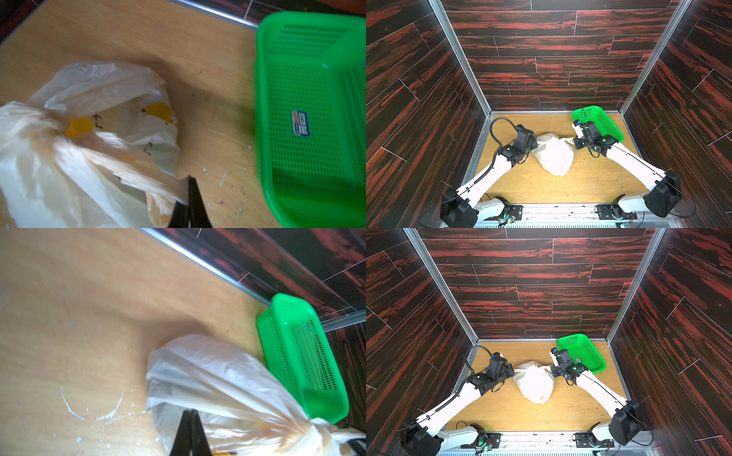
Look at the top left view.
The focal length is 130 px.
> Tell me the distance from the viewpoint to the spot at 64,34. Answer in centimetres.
Around 39.0 cm.
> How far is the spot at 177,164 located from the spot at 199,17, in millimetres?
My estimate is 409 mm.
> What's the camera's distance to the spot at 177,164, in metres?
0.280 m or so.
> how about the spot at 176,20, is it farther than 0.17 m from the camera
Yes
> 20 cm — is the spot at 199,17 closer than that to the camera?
No
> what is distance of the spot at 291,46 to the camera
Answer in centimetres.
I'd say 31.0 cm.
